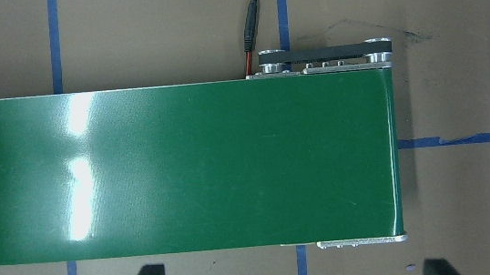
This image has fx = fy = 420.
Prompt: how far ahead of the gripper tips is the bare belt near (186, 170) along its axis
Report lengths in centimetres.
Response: 22.2 cm

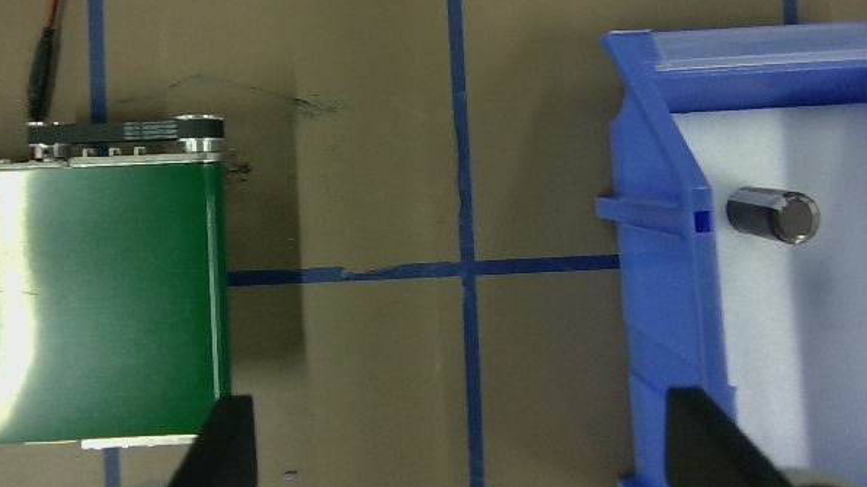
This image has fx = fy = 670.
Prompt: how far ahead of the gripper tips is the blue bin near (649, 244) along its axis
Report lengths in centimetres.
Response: 23.5 cm

